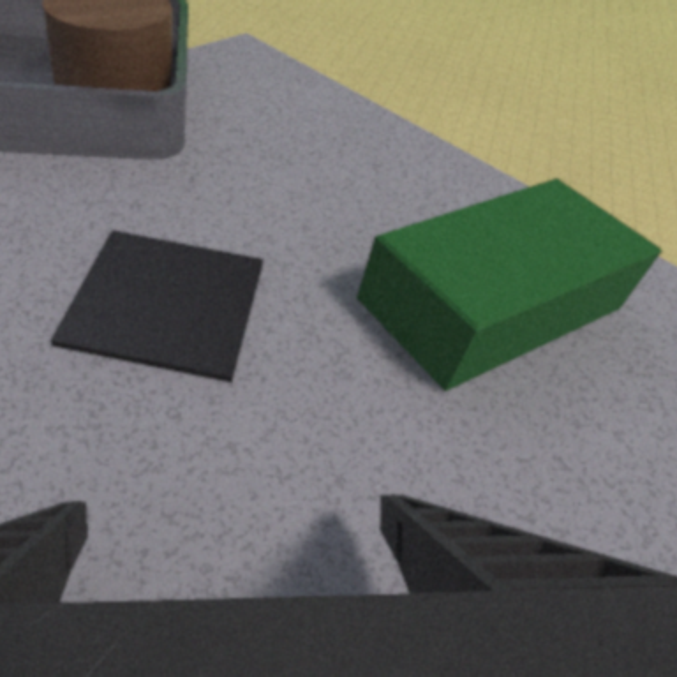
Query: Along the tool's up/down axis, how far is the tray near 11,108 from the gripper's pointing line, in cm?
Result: up 11.2 centimeters
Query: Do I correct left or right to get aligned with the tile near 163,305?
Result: left
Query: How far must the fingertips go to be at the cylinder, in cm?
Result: about 19.9 centimeters
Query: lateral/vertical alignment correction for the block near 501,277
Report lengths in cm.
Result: right 7.8 centimeters and up 5.0 centimeters
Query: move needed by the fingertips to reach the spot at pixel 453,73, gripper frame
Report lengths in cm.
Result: right 12.3 centimeters, up 15.5 centimeters and forward 23.0 centimeters
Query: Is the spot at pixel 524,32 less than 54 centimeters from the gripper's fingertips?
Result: yes
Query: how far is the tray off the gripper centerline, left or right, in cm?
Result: left 8.4 centimeters
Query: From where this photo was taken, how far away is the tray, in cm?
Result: about 24.2 centimeters
